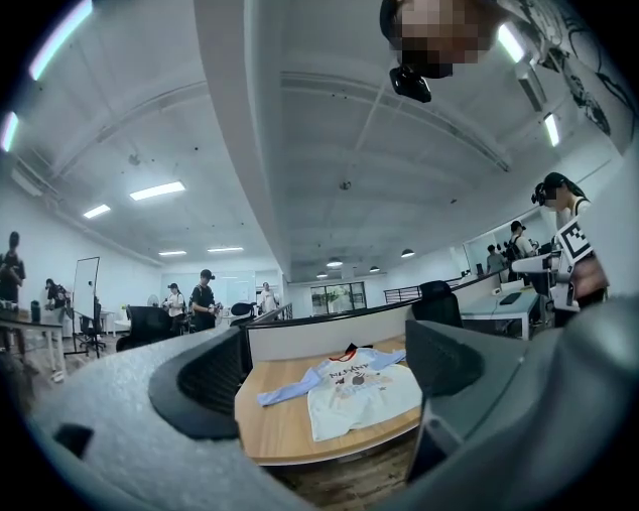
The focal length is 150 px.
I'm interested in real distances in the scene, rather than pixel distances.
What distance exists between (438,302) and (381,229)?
4300mm

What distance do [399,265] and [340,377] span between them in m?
6.208

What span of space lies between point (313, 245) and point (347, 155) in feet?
11.044

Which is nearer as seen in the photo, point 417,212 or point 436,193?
point 436,193

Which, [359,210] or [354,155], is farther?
[359,210]

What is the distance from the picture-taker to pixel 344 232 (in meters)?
4.951

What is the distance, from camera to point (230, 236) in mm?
4297

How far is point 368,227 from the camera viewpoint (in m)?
4.839

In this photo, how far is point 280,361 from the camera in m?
0.897

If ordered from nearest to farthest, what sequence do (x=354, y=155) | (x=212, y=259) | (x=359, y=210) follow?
(x=354, y=155)
(x=359, y=210)
(x=212, y=259)

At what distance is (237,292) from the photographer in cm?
487.1

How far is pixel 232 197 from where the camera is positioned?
2.929 metres

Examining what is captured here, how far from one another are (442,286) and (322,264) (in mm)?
5001

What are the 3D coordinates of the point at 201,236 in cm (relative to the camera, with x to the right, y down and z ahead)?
(-368.2, -58.8, 405.9)

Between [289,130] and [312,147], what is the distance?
19.47 inches

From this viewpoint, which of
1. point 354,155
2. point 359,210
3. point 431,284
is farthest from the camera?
point 359,210

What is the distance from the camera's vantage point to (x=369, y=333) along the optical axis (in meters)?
1.067

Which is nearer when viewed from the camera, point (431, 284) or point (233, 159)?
point (233, 159)

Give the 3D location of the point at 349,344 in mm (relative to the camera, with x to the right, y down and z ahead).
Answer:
(217, 661, 1025)

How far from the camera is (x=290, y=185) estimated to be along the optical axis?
2.999 meters

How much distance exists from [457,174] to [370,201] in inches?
95.44

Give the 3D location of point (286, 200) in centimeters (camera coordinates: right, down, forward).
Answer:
(-76.0, -128.2, 336.4)

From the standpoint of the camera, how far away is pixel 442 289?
3.709ft
